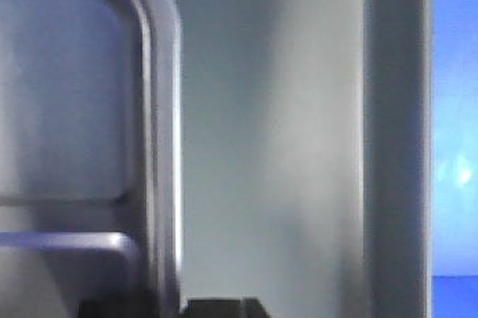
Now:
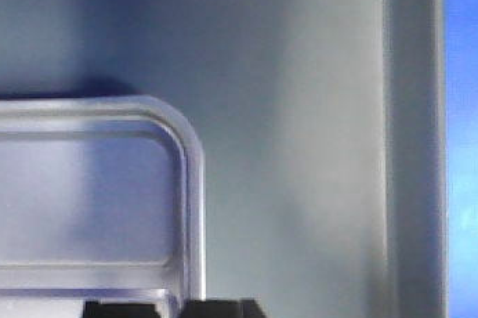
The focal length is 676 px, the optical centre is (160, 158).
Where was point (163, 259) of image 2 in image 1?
[117, 190]
